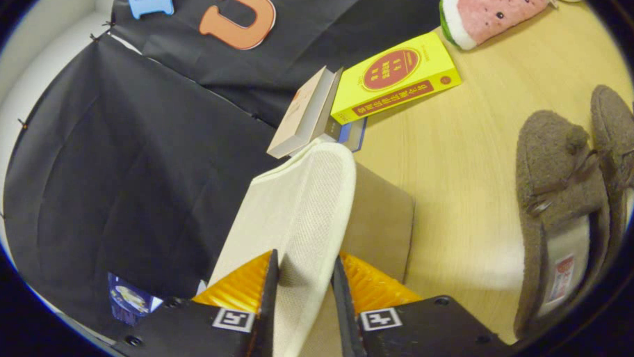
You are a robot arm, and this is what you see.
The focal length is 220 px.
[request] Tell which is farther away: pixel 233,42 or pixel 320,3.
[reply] pixel 233,42
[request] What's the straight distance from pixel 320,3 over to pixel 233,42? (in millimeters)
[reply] 421
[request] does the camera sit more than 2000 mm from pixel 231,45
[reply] nope
